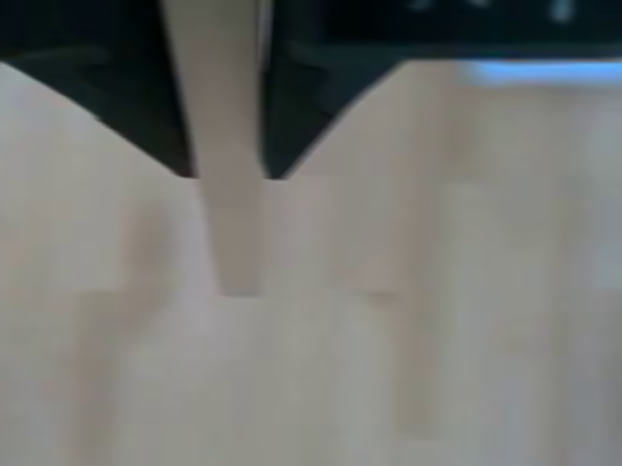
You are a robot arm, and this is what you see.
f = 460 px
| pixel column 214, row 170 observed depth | 4 inches |
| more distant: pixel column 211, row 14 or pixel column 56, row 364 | pixel column 56, row 364 |
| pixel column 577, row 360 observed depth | 16 inches |
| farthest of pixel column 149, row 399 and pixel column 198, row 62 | pixel column 149, row 399 |
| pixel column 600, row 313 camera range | 16 inches |
